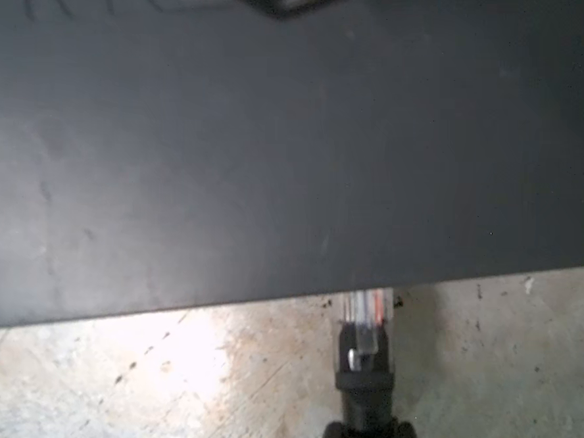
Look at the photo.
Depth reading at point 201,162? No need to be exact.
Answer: about 8 cm
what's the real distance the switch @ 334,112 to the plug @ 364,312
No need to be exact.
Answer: about 4 cm
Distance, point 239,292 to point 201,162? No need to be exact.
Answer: about 2 cm
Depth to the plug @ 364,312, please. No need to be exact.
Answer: about 9 cm
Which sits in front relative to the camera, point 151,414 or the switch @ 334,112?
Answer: the switch @ 334,112
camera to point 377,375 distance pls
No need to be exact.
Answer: about 8 cm
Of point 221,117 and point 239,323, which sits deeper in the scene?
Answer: point 239,323
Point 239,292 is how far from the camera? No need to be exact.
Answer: about 8 cm
